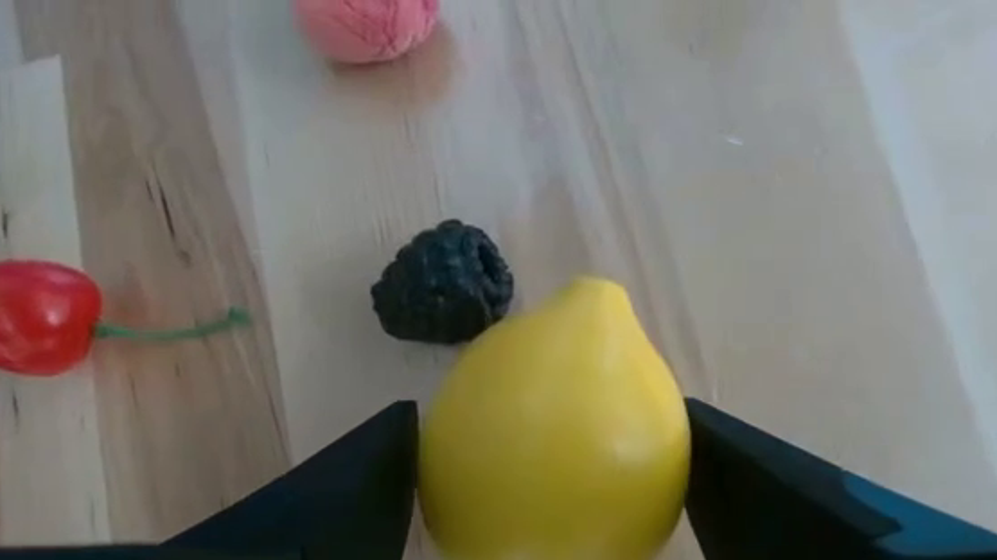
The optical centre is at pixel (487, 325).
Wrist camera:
Find the yellow toy lemon in the camera frame (x right, y down, z forward) and report its coordinates in cm.
=> (0.8, 1.4, 7.9)
